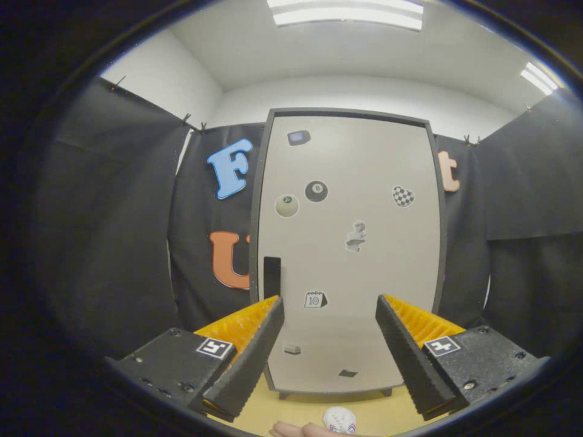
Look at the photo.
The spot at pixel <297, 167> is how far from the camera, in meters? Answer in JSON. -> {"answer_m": 0.388}
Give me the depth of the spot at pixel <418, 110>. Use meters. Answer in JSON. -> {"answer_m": 1.097}
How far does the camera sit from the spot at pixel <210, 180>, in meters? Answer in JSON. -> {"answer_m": 1.122}
